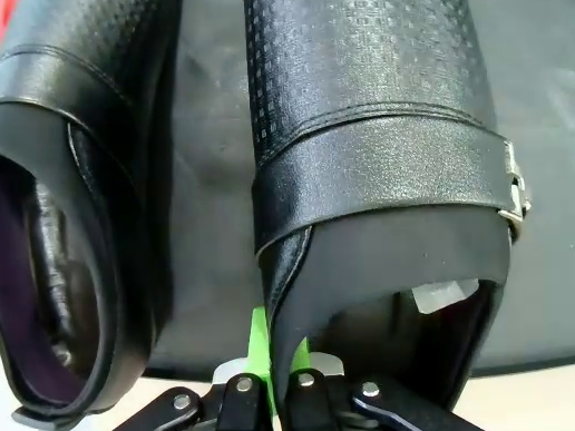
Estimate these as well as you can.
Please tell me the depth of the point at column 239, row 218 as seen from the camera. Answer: 20 cm
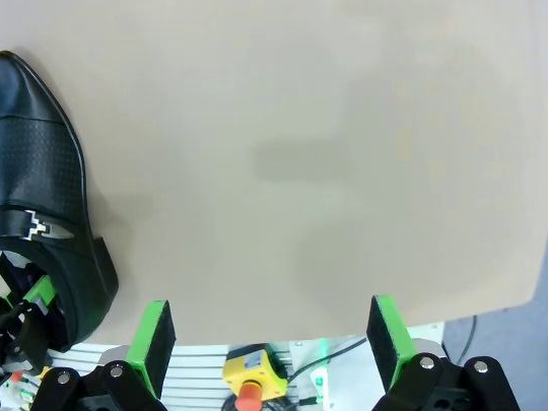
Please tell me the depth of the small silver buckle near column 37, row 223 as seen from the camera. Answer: 25 cm
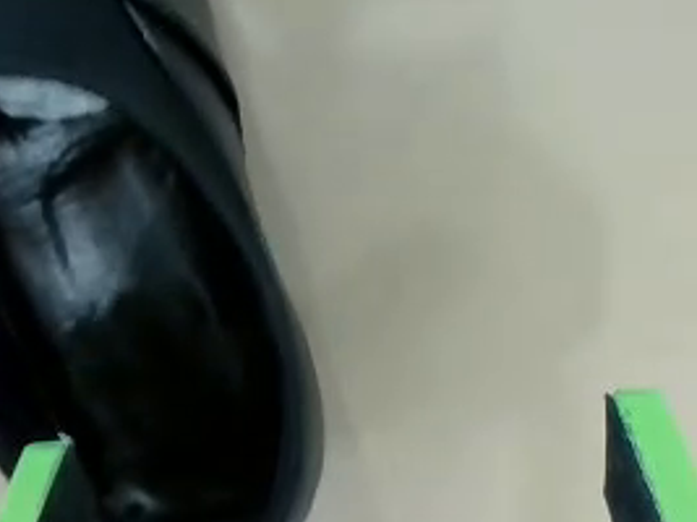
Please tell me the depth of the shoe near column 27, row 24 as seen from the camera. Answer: 14 cm
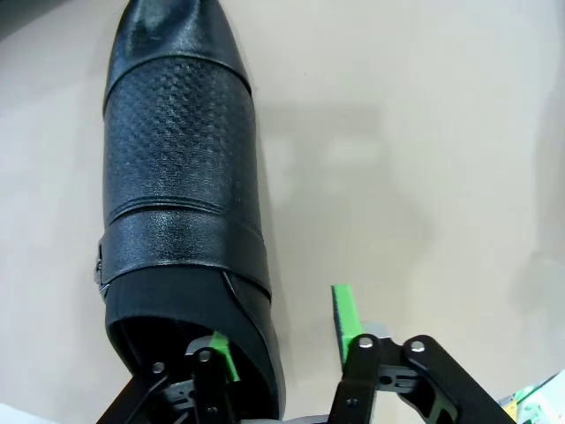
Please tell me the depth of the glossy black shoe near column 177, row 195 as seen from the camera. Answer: 12 cm
